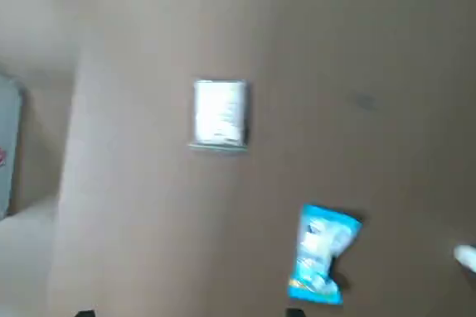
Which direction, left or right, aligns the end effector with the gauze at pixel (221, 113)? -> right
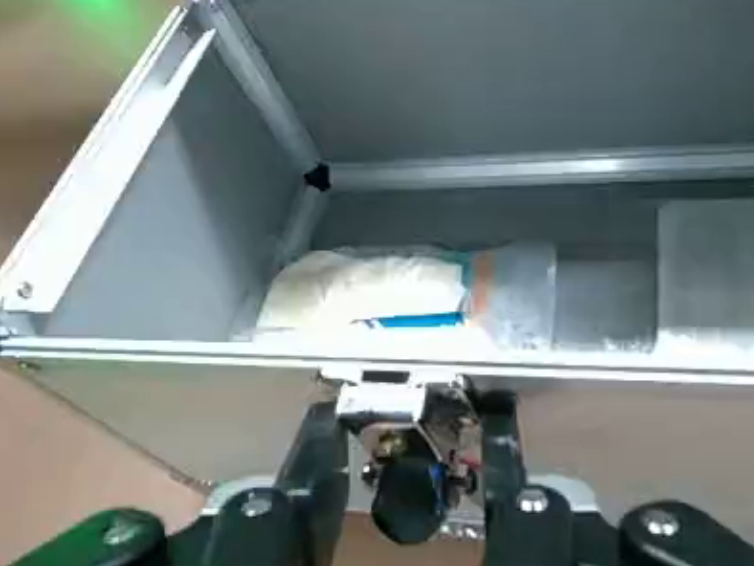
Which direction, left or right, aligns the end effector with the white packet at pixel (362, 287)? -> left
